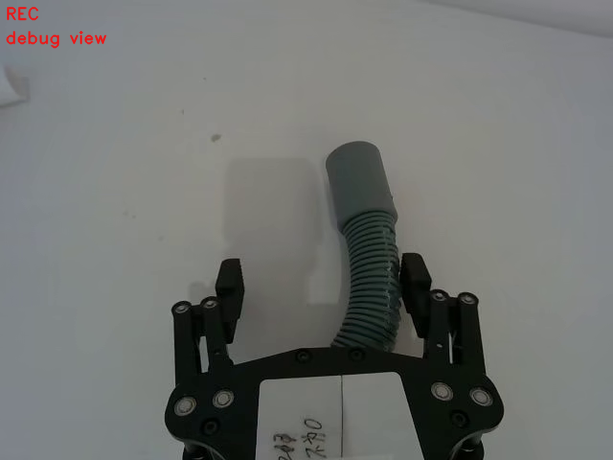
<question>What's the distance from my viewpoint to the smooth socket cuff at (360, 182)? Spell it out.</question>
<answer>Sixteen centimetres.</answer>
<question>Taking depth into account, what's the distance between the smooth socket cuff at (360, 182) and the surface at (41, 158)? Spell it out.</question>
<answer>Sixteen centimetres.</answer>
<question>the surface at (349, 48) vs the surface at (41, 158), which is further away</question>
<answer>The surface at (349, 48).</answer>
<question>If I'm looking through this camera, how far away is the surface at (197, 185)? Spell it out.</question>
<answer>Nineteen centimetres.</answer>
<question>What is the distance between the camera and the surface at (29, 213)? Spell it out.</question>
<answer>Eighteen centimetres.</answer>
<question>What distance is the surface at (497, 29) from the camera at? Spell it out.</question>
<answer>Twenty-three centimetres.</answer>
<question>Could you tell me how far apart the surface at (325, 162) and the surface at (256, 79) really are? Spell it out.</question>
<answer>Seven centimetres.</answer>
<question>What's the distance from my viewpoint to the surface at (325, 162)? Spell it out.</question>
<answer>Nineteen centimetres.</answer>
